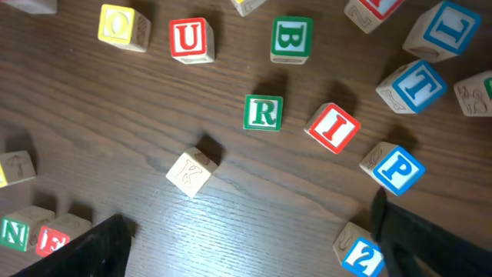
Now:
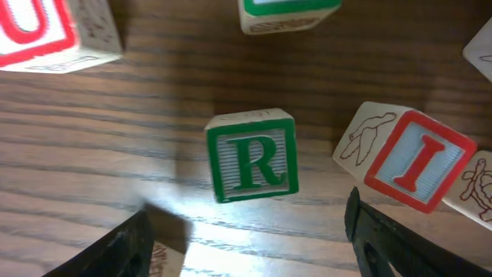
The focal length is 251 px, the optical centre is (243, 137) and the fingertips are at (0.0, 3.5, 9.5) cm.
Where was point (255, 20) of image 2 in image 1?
[275, 56]
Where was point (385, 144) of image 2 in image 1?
[320, 116]
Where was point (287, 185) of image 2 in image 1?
[275, 125]
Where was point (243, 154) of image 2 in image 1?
[259, 107]
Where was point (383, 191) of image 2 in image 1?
[317, 138]
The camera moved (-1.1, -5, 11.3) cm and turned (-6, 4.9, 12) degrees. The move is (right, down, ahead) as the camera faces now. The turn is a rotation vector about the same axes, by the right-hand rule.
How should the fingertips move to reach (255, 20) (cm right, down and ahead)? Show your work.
Match in image 1: (275, 56)
Lens distortion: small
With the camera's turn undone = (275, 56) rotated by (6, -4.9, -12) degrees = (233, 24)
Disparity in x = 233 - 255 = -22 px
Pixels from centre = 233 - 243 = -10 px
Depth = (focal length * move right - pixels from centre * move ahead) / disparity = (251 * (-1.1) - (-10) * 11.3) / (-22) = (-276.1 - (-113)) / (-22) = -163.1 / (-22) = 7.4 cm
Right of the camera = (x - centre x) * depth / focal length = (255 - 243) * 7.4 / 251 = 0.4 cm
Down from the camera = (y - centre y) * depth / focal length = (20 - 137) * 7.4 / 251 = -3.4 cm
From the fingertips = (right, down, depth) - fingertips = (0.4, -3.4, 7.4) - (0.0, 3.5, 9.5) = (0.4, -6.9, -2.1) cm
Would the fingertips close on that exact spot? no
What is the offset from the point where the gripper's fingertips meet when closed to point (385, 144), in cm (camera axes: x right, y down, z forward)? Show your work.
Match in image 1: (320, 116)
Lens distortion: small
With the camera's turn undone = (320, 116) rotated by (6, -4.9, -12) degrees = (290, 77)
Disparity in x = 290 - 385 = -95 px
Pixels from centre = 290 - 243 = 47 px
Depth = (focal length * move right - pixels from centre * move ahead) / disparity = (251 * (-1.1) - 47 * 11.3) / (-95) = (-276.1 - 531.1) / (-95) = -807.2 / (-95) = 8.5 cm
Right of the camera = (x - centre x) * depth / focal length = (385 - 243) * 8.5 / 251 = 4.8 cm
Down from the camera = (y - centre y) * depth / focal length = (144 - 137) * 8.5 / 251 = 0.2 cm
From the fingertips = (right, down, depth) - fingertips = (4.8, 0.2, 8.5) - (0.0, 3.5, 9.5) = (4.8, -3.3, -1.0) cm
Would the fingertips close on that exact spot? no
